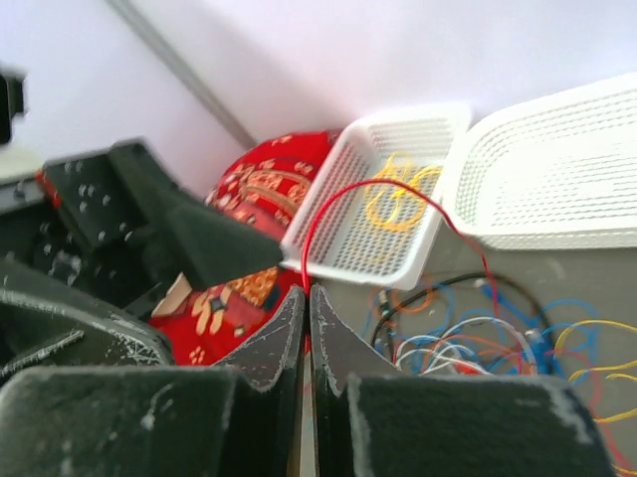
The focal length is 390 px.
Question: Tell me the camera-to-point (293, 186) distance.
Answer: Approximately 29.0 in

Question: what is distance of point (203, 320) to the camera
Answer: Approximately 25.4 in

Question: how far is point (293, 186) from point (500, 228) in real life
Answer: Approximately 14.8 in

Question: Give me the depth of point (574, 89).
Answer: Approximately 21.7 in

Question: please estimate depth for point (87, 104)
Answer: Approximately 29.4 in

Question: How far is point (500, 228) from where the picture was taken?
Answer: Approximately 19.9 in

